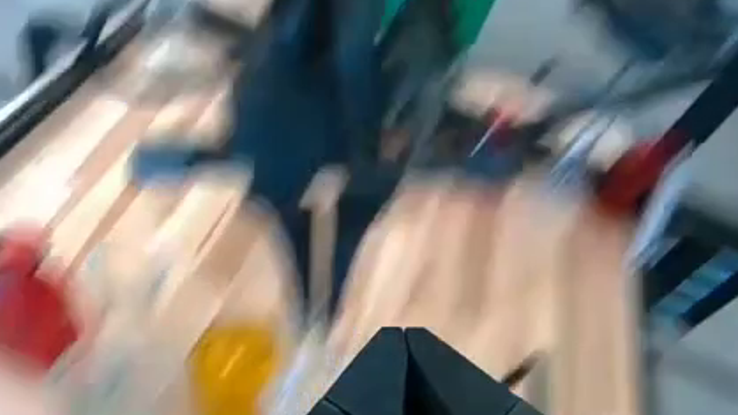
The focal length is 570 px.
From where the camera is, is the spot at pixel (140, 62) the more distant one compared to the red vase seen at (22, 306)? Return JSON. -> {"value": true}
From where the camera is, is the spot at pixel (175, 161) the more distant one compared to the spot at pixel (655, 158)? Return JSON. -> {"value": false}
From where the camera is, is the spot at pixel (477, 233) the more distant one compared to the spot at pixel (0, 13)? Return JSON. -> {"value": false}
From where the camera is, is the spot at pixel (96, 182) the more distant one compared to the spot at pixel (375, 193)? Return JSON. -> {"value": true}
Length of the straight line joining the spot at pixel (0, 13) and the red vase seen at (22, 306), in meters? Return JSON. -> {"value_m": 2.13}
